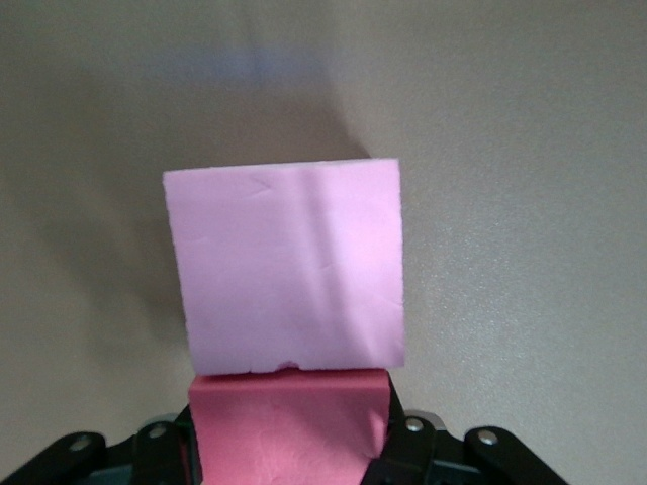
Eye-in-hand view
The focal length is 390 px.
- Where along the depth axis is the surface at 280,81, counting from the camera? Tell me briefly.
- From where the picture was taken, the surface at 280,81 is about 153 millimetres away.
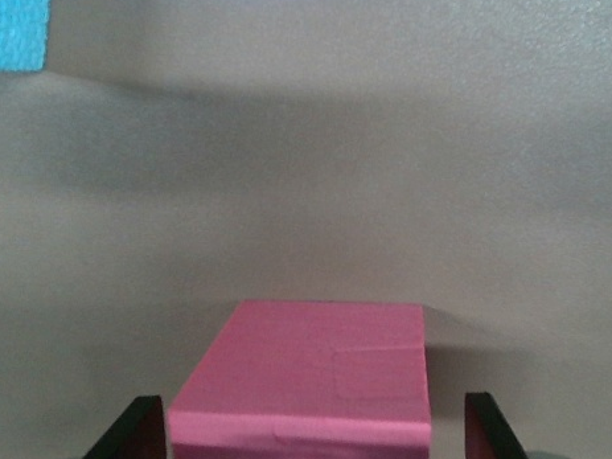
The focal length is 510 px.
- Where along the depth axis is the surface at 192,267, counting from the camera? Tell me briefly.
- From where the picture was taken, the surface at 192,267 is about 171 millimetres away.
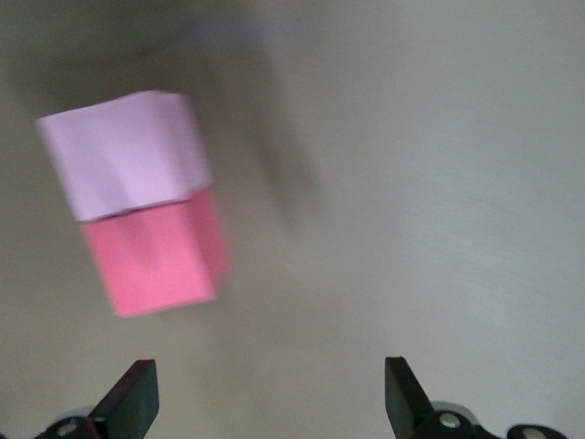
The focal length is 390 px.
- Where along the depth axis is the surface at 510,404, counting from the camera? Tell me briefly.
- From where the picture was taken, the surface at 510,404 is about 301 millimetres away.
